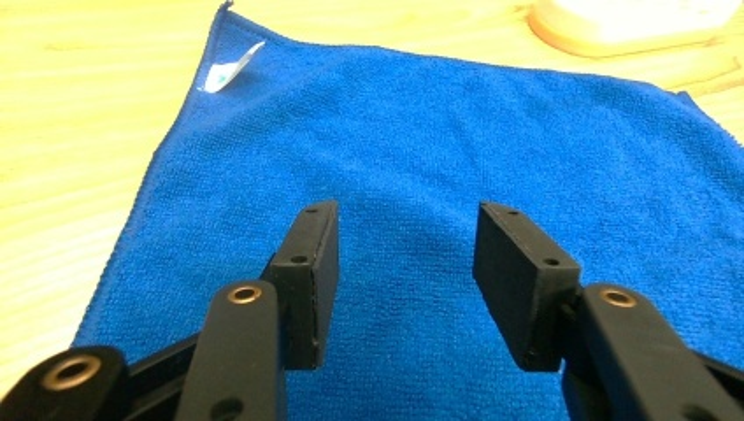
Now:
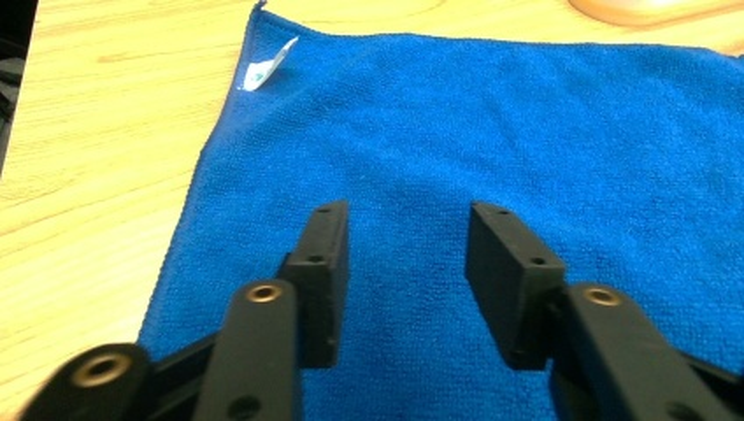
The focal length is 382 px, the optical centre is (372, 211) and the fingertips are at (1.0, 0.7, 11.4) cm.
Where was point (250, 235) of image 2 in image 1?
[202, 244]
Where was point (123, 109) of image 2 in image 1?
[70, 102]
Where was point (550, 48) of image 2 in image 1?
[512, 71]
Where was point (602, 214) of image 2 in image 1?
[555, 235]
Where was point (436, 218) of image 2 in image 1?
[395, 232]
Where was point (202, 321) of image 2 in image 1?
[144, 334]
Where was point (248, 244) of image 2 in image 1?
[199, 253]
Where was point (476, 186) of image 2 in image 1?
[436, 202]
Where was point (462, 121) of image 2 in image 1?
[425, 137]
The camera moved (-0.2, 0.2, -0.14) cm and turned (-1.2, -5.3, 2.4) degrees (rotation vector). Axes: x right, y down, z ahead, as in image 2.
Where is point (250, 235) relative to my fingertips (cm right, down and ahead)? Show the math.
Same point in image 1: (202, 244)
Lens distortion: small
With the camera's turn undone = (202, 244) rotated by (1.2, 5.3, -2.4) degrees = (244, 241)
Parallax in x = 244 - 250 = -6 px, too small to triangulate
Estimated depth ≈ 14.9 cm
Right of the camera = (x - centre x) * depth / focal length = (250 - 372) * 14.9 / 382 = -4.8 cm
Down from the camera = (y - centre y) * depth / focal length = (235 - 211) * 14.9 / 382 = 0.9 cm
Offset = (right, down, depth) - fingertips = (-4.8, 0.9, 14.9) - (1.0, 0.7, 11.4) = (-5.8, 0.2, 3.5) cm
Between the fingers? no
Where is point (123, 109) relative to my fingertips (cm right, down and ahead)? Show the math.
Same point in image 1: (70, 102)
Lens distortion: small
With the camera's turn undone = (70, 102) rotated by (1.2, 5.3, -2.4) degrees = (118, 112)
Parallax in x = 118 - 123 = -5 px, too small to triangulate
Estimated depth ≈ 19.2 cm
Right of the camera = (x - centre x) * depth / focal length = (123 - 372) * 19.2 / 382 = -12.5 cm
Down from the camera = (y - centre y) * depth / focal length = (109 - 211) * 19.2 / 382 = -5.1 cm
Offset = (right, down, depth) - fingertips = (-12.5, -5.1, 19.2) - (1.0, 0.7, 11.4) = (-13.5, -5.8, 7.8) cm
Between the fingers? no
